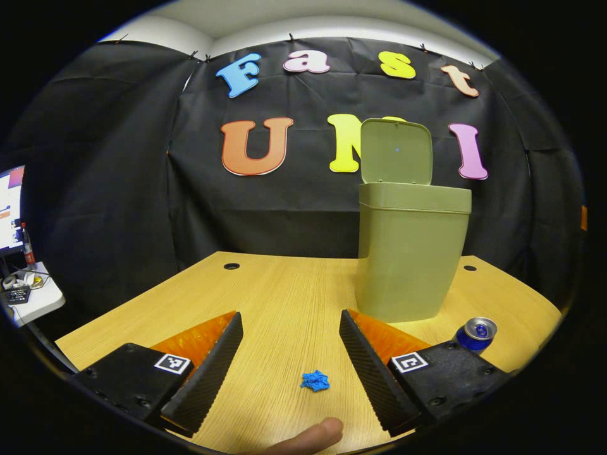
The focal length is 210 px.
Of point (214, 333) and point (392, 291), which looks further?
point (392, 291)

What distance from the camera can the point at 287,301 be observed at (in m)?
0.41

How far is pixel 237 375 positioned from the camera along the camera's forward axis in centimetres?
19.0

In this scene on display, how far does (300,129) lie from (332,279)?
25.32 inches

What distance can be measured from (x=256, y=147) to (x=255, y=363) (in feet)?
2.57

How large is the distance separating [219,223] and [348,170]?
560mm

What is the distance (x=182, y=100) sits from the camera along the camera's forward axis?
25.64 inches

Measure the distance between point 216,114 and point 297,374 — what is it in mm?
1006

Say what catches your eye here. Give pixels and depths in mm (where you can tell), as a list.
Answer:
- blue pop can [477, 333]
- wooden desk [271, 284]: 486 mm
- monitor [6, 208]
- small blue crumpled paper [315, 380]: 186 mm
- small white side table [45, 297]
- olive-green bin [410, 253]: 278 mm

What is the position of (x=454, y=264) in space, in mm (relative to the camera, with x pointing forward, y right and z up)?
(269, 258, -69)

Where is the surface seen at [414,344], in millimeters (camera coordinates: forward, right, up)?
(85, 65, -75)

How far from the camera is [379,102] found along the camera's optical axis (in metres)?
0.66

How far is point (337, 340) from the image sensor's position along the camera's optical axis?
0.28 meters

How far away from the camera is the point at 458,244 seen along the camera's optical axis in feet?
0.86

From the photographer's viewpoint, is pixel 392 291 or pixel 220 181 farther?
pixel 220 181

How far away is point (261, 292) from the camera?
442mm

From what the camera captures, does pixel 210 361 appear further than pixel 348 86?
No

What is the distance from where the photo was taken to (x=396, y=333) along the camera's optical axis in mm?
102
